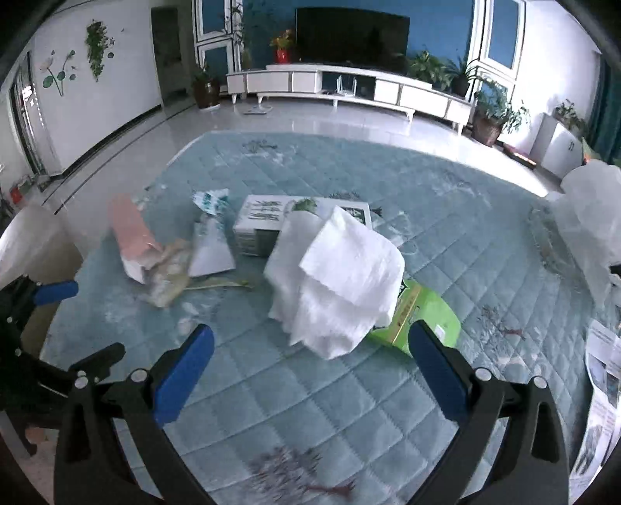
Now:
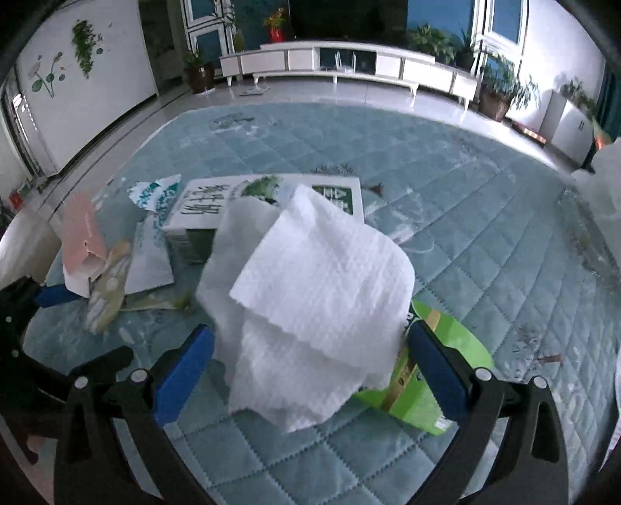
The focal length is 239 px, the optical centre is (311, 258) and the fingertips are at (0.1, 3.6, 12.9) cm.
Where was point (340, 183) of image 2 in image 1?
[355, 206]
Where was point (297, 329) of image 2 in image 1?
[337, 288]
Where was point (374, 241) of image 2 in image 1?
[379, 241]
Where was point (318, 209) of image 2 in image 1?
[347, 221]
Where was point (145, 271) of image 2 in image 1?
[209, 259]
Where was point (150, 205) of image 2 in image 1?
[212, 210]
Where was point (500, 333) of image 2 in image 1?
[467, 309]
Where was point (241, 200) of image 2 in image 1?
[296, 213]
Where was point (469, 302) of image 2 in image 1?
[443, 287]
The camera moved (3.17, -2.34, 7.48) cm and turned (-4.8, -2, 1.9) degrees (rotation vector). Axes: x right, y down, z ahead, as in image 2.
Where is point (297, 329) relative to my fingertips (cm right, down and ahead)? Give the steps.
Same point in image 1: (337, 288)
Lens distortion: small
Without the rotation = (337, 288) rotated by (4.8, 2, -1.9) degrees = (346, 267)
Disparity in y = 267 − 329 = -62 px
Pixels from centre = 267 − 258 = 9 px
Depth = (focal length × move down − pixels from centre × move ahead) ÷ disparity = (239 × (-2.34) − 9 × 7.48) ÷ (-62) = (-559.26 − 67.32) ÷ (-62) = -626.58 ÷ (-62) = 10.1 cm
Right of the camera = (x − centre x) × depth ÷ focal length = (297 − 311) × 10.1 ÷ 239 = -0.6 cm
Down from the camera = (y − centre y) × depth ÷ focal length = (329 − 258) × 10.1 ÷ 239 = 3.0 cm
From the fingertips = (right, down, depth) − fingertips = (-0.6, 3.0, 10.1) − (0.1, 3.6, 12.9) = (-0.7, -0.6, -2.8) cm
Between the fingers? maybe
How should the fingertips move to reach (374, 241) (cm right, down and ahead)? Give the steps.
Same point in image 1: (379, 241)
Lens distortion: small
Without the rotation = (379, 241) rotated by (4.8, 2, -1.9) degrees = (388, 218)
Disparity in y = 218 − 241 = -23 px
Pixels from centre = 218 − 258 = -40 px
Depth = (focal length × move down − pixels from centre × move ahead) ÷ disparity = (239 × (-2.34) − (-40) × 7.48) ÷ (-23) = (-559.26 − (-299.2)) ÷ (-23) = -260.06 ÷ (-23) = 11.3 cm
Right of the camera = (x − centre x) × depth ÷ focal length = (374 − 311) × 11.3 ÷ 239 = 3.0 cm
Down from the camera = (y − centre y) × depth ÷ focal length = (241 − 258) × 11.3 ÷ 239 = -0.8 cm
From the fingertips = (right, down, depth) − fingertips = (3.0, -0.8, 11.3) − (0.1, 3.6, 12.9) = (2.9, -4.4, -1.6) cm
Between the fingers? no
